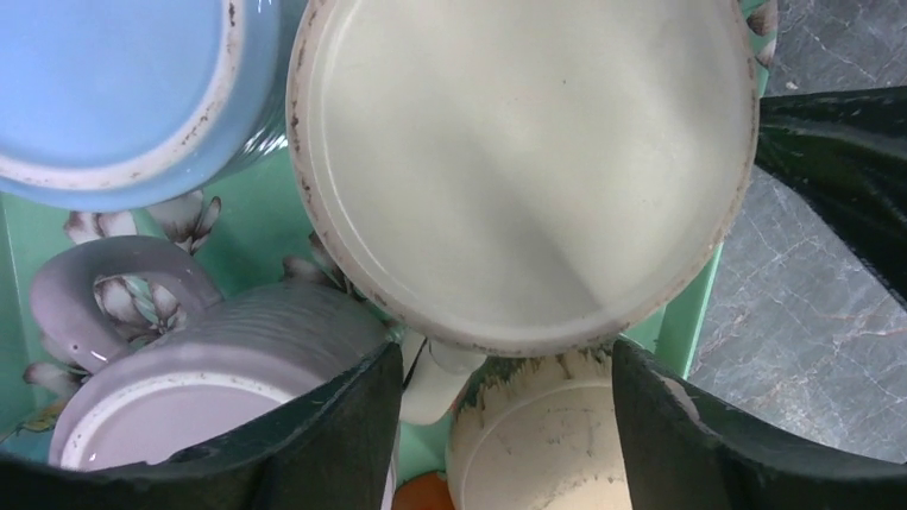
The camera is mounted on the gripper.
Question: If columns are counted from the image's left edge, is the cream ceramic mug at <523, 131>'s column number minus the handle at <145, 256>'s negative or positive?
Answer: positive

Question: Suppose a fan blew on the handle from the side that faces away from the centre of the picture. Which way would it get pushed, left or right?
Answer: right

Question: After mirroring the image left-to-right, which would appear higher, the handle or the light blue mug at <142, 94>?
Answer: the light blue mug

Question: Is it wrong to say the light blue mug at <142, 94> isn't to the right of the cream ceramic mug at <523, 131>?
Answer: no

Question: If only the left half of the picture were blacked out, would the light blue mug at <142, 94> be mostly blacked out too?
Answer: yes

